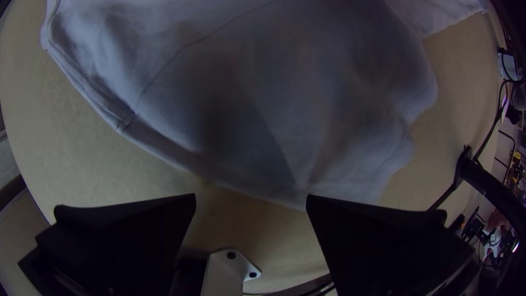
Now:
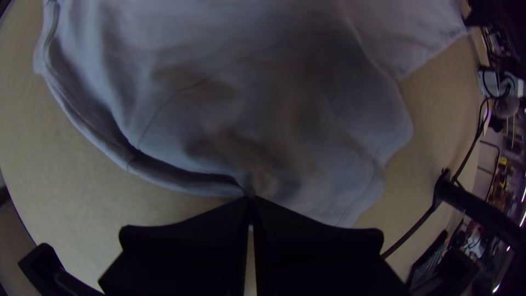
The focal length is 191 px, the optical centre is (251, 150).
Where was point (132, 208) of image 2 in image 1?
[142, 172]
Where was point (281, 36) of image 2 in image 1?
out of view
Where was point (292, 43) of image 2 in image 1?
out of view
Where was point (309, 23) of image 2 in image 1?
out of view
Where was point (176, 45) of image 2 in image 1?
out of view
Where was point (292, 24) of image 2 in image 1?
out of view
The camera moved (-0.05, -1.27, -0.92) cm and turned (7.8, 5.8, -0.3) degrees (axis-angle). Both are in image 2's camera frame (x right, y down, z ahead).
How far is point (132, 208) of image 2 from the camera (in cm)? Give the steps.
Match in image 1: (142, 172)
Lens distortion: too large to triangulate
Estimated depth ≈ 11.8 cm
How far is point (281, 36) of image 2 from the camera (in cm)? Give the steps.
Match in image 1: out of view, so can't triangulate
Estimated depth ≈ 9.9 cm
